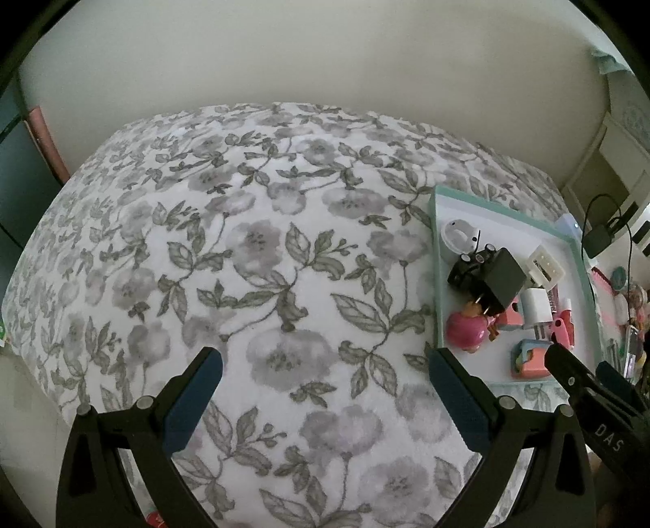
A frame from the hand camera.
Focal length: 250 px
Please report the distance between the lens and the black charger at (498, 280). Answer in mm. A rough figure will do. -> Maybe 181 millimetres.
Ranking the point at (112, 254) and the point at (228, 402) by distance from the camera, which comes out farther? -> The point at (112, 254) lies farther out.
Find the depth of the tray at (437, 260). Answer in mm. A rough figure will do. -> That's 234 millimetres.
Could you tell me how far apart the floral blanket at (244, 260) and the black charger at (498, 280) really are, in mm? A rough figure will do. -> My estimate is 251 millimetres.
